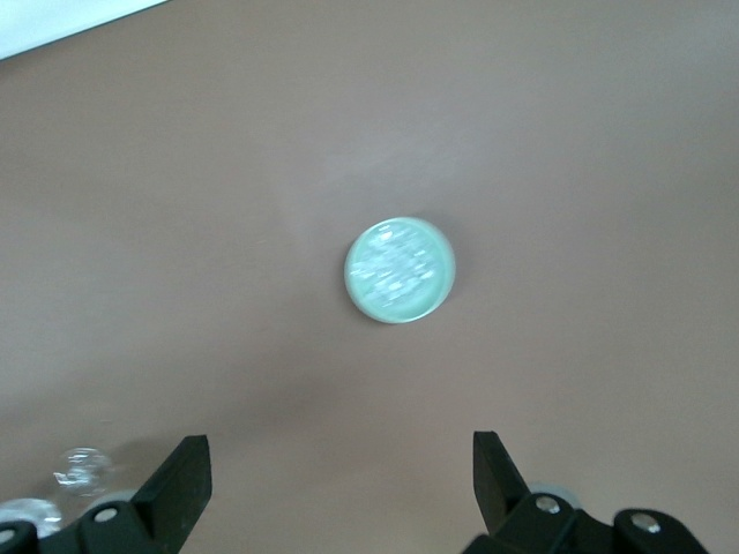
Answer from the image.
Give me the side offset to the green bowl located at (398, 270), measured from the fingertips. Use cm. right by 5.1
Tell me whether the green bowl is above or below the gripper axis in the wrist view, and how far. Use cm. up by 2.0
Tell me how much farther the gripper must advance to line up with the green bowl. Use cm. 43.9
